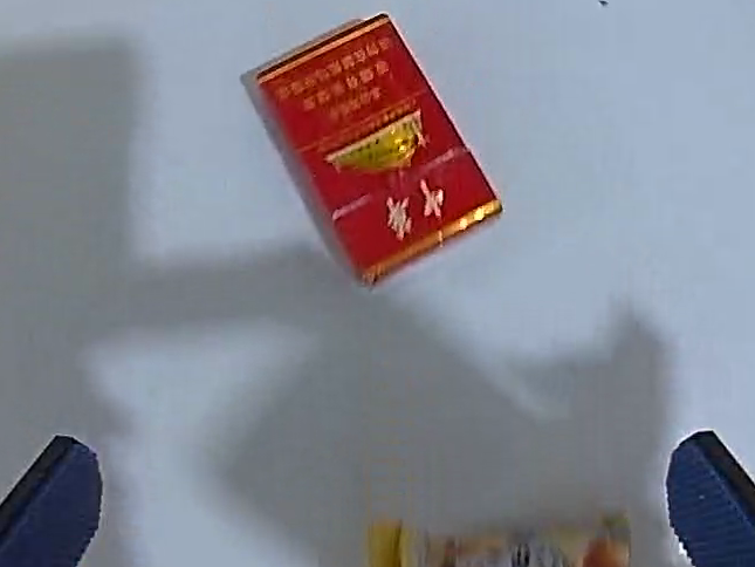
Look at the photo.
Relative to the yellow snack wrapper, tell me if the red packet is right or left in the image.
left
With the red packet as the fixed target, is the yellow snack wrapper moved down or up in the image?
up
Is the measured width of the red packet above 4.9 in? Answer yes or no.
no
